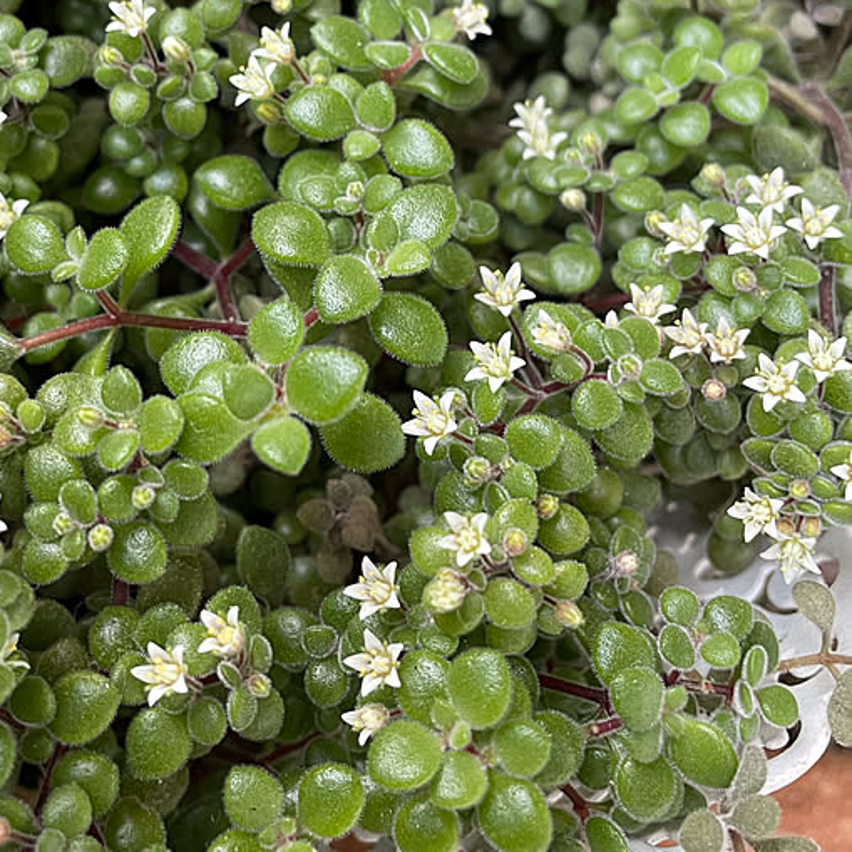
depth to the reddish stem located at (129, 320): 24.4 centimeters
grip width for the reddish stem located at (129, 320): 0.2 centimeters
